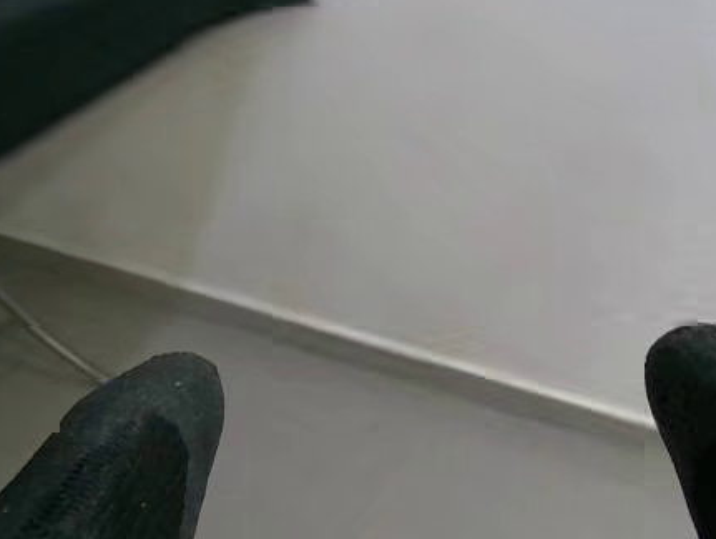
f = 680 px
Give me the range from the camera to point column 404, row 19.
32.9 inches
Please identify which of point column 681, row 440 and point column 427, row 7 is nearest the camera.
point column 681, row 440
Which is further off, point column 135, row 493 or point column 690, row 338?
point column 690, row 338
